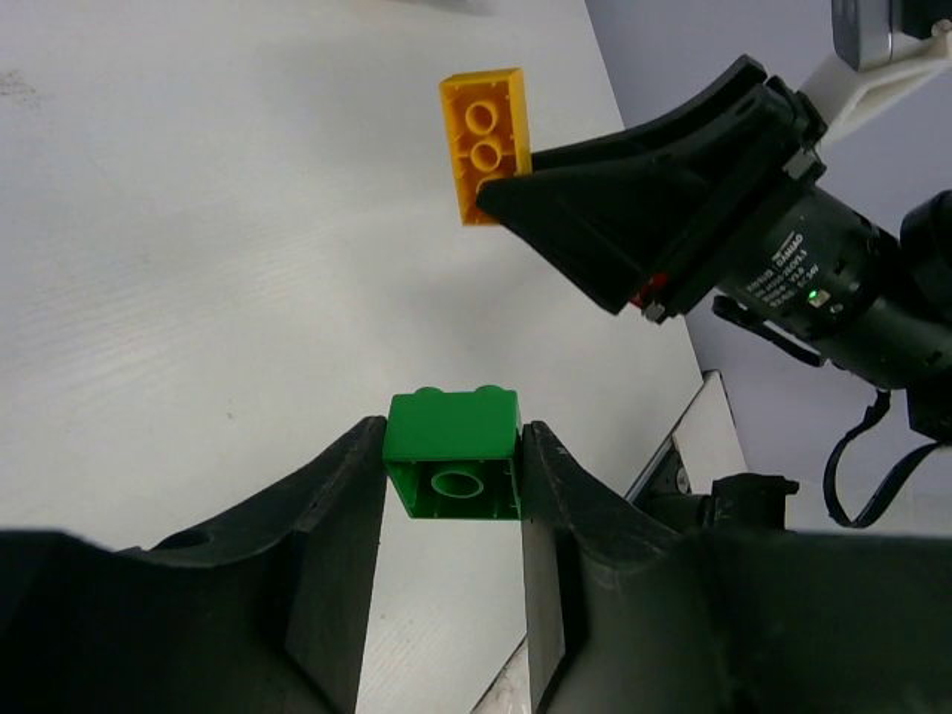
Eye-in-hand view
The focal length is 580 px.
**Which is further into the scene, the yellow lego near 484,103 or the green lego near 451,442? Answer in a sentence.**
Between the yellow lego near 484,103 and the green lego near 451,442, the object deeper in the scene is the yellow lego.

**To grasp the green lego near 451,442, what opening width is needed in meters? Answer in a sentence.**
The green lego near 451,442 has a width of 0.030 m.

